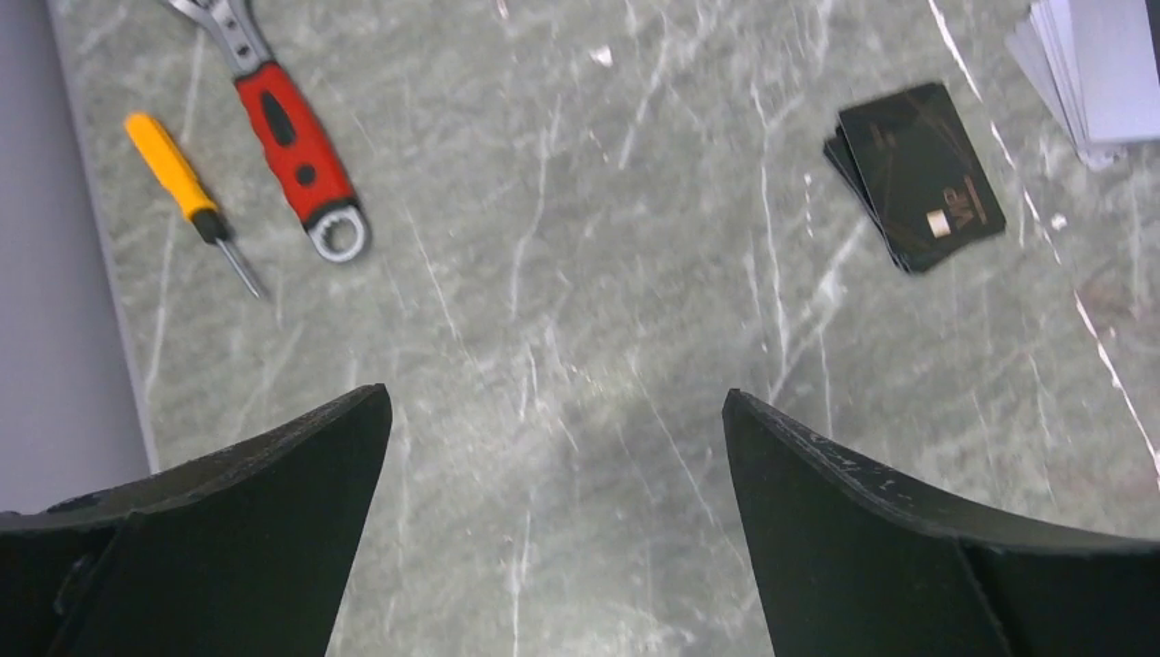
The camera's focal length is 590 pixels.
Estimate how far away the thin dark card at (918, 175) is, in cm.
31.6
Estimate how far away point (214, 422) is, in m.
0.341
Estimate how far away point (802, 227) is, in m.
0.318
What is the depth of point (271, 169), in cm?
34.3
